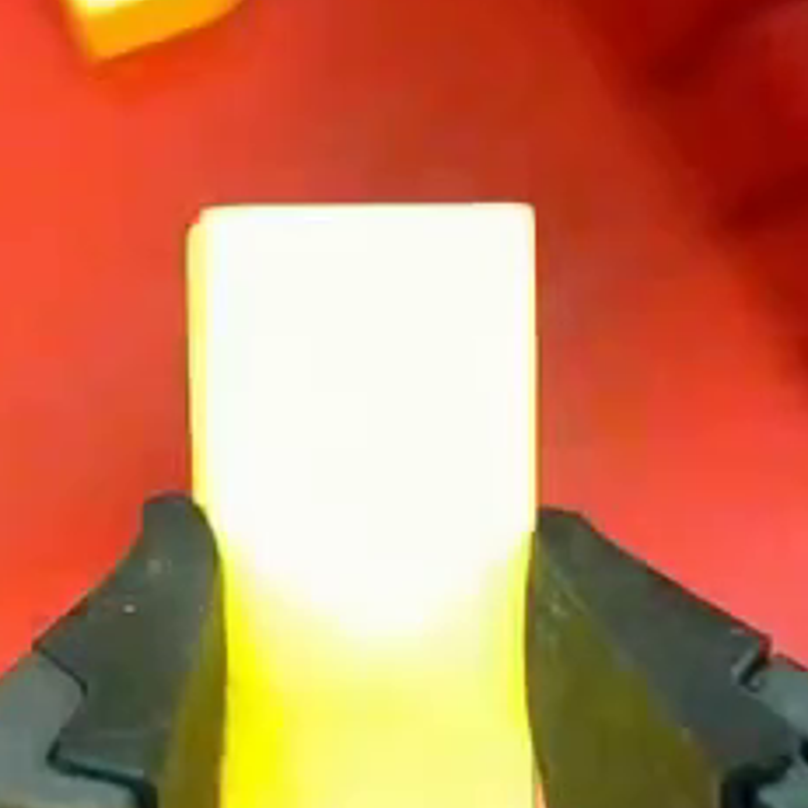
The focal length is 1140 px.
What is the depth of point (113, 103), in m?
0.220
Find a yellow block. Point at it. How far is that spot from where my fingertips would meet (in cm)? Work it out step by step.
Where the fingertips would meet: at (370, 558), depth ≈ 11.0 cm
Yellow block: at (362, 299), depth ≈ 9.7 cm
Forward = object depth - fingertip depth = 9.7 - 11.0 = -1.3 cm
Right of the fingertips ≈ -0.2 cm
Down from the fingertips ≈ -2.4 cm
Distance = √(forward² + right² + down²) = √((-1.3)² + (-0.2)² + (-2.4)²) = 2.7 cm
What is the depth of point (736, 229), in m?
0.223
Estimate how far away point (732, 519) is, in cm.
22.1
